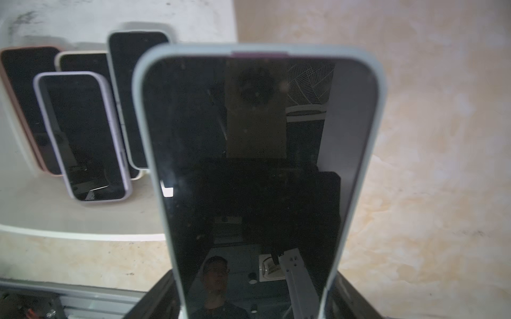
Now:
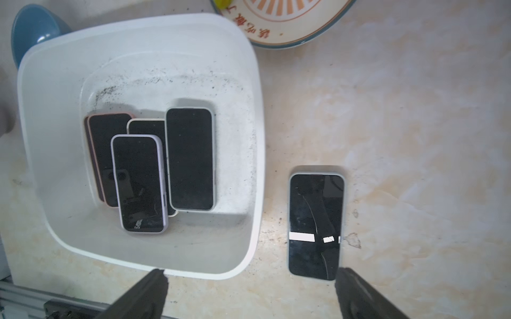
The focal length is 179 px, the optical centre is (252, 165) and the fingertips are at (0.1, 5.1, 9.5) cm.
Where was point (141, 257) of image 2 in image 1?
[102, 227]
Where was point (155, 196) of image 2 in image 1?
[108, 157]
